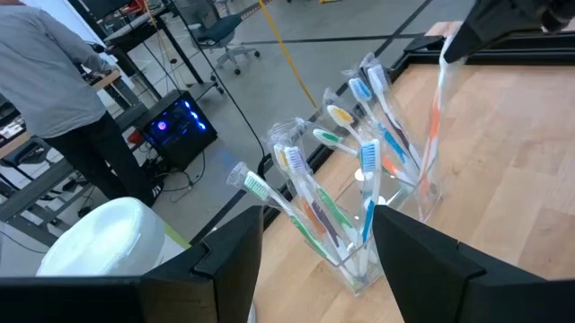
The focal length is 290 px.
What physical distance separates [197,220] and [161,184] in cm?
68.3

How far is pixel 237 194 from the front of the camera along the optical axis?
1.862 m

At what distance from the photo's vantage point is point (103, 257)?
22.1cm

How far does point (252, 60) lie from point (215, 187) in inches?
81.43

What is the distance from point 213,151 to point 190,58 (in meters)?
1.498

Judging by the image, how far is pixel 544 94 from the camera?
43.2 centimetres

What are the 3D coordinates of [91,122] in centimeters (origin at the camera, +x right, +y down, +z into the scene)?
(-122.6, -26.0, 177.8)

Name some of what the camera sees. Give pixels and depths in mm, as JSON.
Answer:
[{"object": "person", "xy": [63, 90], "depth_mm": 1640}, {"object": "wrapped orange-handled brush", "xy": [436, 117], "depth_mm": 322}]

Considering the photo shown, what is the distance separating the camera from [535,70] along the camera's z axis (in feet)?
1.553

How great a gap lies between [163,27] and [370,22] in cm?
202.7

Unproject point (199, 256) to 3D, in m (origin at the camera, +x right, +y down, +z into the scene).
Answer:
(-0.021, 0.021, 0.067)

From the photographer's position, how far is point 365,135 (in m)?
0.328

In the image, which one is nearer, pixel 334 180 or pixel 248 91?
pixel 334 180

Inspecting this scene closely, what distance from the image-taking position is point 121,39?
2.522 metres

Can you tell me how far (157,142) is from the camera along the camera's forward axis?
7.256 ft

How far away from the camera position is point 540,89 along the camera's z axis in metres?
0.443

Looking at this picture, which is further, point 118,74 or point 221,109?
point 221,109
